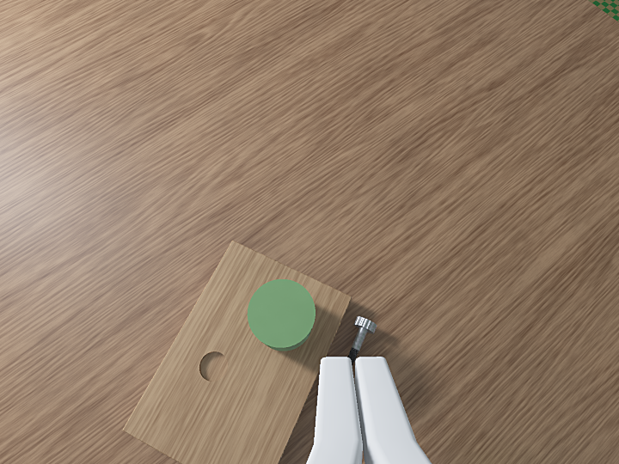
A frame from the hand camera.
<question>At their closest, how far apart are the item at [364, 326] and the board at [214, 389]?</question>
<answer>0.9 cm</answer>
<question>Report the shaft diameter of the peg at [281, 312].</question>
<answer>3.8 cm</answer>
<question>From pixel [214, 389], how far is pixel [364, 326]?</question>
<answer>10.1 cm</answer>
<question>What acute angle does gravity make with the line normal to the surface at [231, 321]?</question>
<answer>0 degrees</answer>
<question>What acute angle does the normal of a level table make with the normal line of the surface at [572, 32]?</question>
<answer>0 degrees</answer>
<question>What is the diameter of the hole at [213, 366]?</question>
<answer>1.8 cm</answer>
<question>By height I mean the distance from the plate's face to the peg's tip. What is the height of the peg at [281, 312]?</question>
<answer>4.0 cm</answer>
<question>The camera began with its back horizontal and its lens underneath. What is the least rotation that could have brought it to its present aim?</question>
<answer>20 degrees</answer>
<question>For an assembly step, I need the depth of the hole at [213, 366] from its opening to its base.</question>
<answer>0.3 cm</answer>
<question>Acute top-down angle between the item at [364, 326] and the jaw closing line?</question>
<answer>64 degrees</answer>
